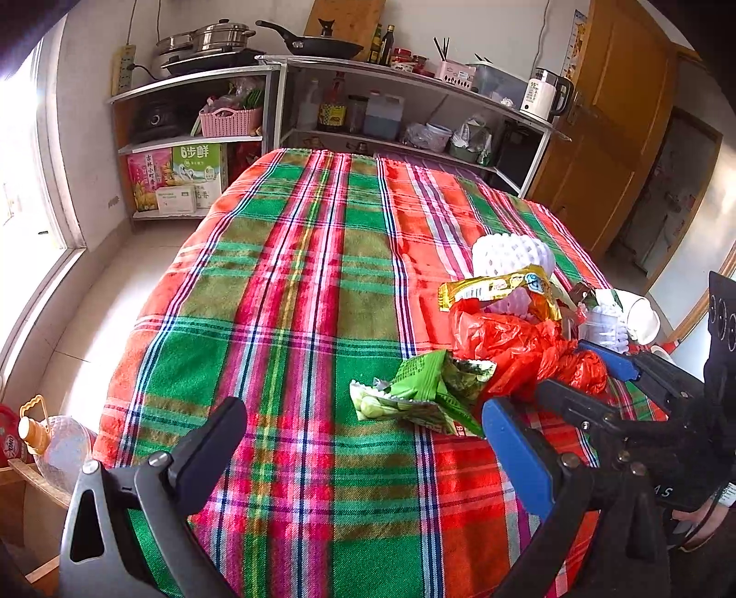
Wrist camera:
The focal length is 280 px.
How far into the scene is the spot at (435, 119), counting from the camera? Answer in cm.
110.2 cm
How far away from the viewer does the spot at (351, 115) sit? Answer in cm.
99.3 cm
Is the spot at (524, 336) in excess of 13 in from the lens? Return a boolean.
false
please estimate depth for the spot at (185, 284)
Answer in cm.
17.6 cm
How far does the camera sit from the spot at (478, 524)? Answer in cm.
10.8 cm
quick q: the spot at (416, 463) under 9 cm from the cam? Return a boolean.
false
